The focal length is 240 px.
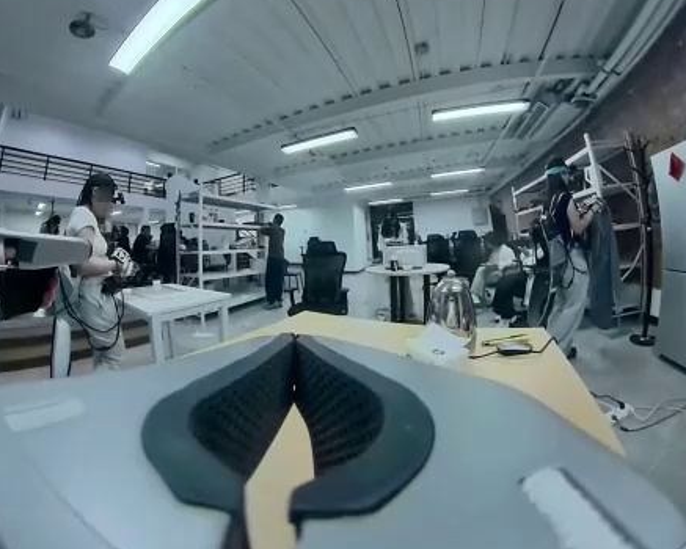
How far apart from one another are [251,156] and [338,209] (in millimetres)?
2295

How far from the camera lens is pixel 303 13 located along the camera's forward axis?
110.8cm

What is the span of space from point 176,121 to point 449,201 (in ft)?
17.97

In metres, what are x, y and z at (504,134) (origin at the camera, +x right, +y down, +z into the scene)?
(2.810, -2.134, 3.229)

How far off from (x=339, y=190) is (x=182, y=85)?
390.3 cm

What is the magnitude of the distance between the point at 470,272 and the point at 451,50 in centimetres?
332.6

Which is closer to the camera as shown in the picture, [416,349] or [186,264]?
[416,349]

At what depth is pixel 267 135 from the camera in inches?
111.22

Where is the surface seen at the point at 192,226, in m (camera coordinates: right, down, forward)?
(-2.142, -0.616, 2.900)

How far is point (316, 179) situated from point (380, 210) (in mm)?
1700

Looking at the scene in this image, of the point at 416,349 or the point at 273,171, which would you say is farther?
the point at 273,171

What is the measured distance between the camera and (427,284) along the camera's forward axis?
9.124ft

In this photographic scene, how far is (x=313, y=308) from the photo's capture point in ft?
8.01

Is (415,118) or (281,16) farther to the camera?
(415,118)

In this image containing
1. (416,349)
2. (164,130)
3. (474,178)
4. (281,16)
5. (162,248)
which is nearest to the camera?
(416,349)

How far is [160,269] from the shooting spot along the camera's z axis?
10.625 feet

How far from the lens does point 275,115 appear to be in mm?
2597

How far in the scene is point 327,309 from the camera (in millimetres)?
2414

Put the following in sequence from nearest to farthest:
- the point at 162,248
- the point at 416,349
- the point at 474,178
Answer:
the point at 416,349 < the point at 162,248 < the point at 474,178

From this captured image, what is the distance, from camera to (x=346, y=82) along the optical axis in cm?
208.1

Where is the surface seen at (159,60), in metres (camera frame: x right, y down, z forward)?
(-1.642, -1.913, 1.177)

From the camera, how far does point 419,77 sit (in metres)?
2.06

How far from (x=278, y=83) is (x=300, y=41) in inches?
25.72
